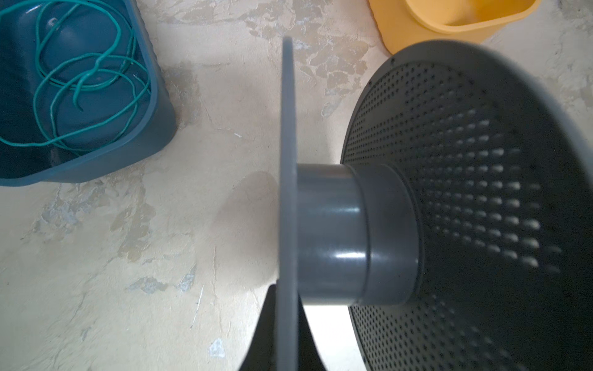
Q: Splitting the image down the middle and listing items per half, on which half's list, right or left, does the blue bin at (136, 146) appear?
A: Left
Q: Moving sideways, through which edge could the yellow bin at (410, 21) leave the frame only after the longer trip: left or right?
A: Left
